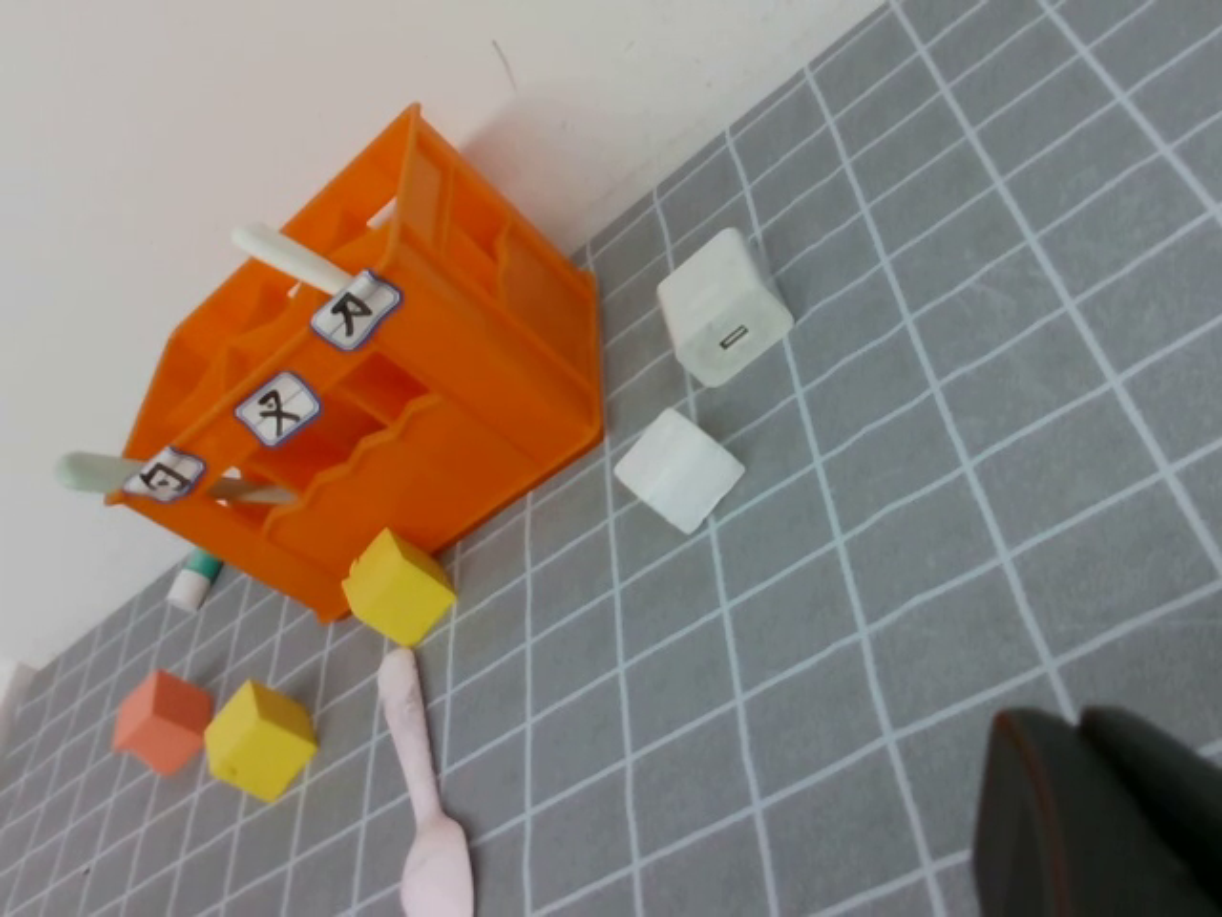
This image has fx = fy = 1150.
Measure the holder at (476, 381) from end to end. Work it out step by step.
Real size ≈ 22.8 cm
Opposite edges: (210, 551), (541, 237)
Size in the image = √((541 − 210)² + (551 − 237)²) = 456 px
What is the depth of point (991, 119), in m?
0.482
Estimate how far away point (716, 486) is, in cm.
45.5
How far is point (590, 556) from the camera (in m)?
0.498
